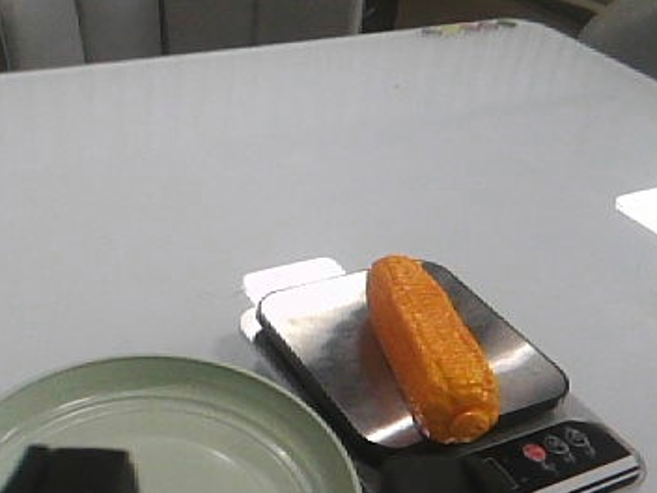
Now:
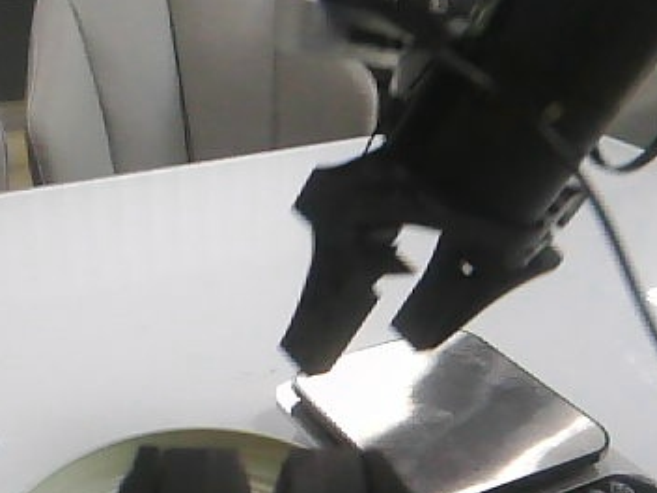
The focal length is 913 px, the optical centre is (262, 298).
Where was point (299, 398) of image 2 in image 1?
[262, 327]
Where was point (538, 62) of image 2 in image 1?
moved
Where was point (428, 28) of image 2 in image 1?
moved
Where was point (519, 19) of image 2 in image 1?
moved
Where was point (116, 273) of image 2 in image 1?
[82, 176]
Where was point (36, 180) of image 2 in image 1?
[2, 60]
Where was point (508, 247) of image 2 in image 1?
moved
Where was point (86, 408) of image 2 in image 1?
[46, 323]
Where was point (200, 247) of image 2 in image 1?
[171, 151]
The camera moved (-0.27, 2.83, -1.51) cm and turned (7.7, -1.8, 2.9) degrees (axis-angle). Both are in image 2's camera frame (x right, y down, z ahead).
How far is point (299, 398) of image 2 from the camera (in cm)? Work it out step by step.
Match in image 1: (262, 327)
Lens distortion: small
Without the rotation = (262, 327) rotated by (-7.7, 1.8, -2.9) degrees = (296, 450)
Shift in y = 450 - 398 = 52 px
Pixels from centre = 450 - 298 = 152 px
Depth = (focal length * move down - pixels from centre * move ahead) / shift = (913 * 2.83 - 152 * (-1.51)) / 52 = (2583.79 - (-229.52)) / 52 = 2813.31 / 52 = 54.1 cm
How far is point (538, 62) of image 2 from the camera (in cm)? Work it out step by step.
Match in image 1: it moved, so can't triangulate
Estimated depth ~ 29.6 cm
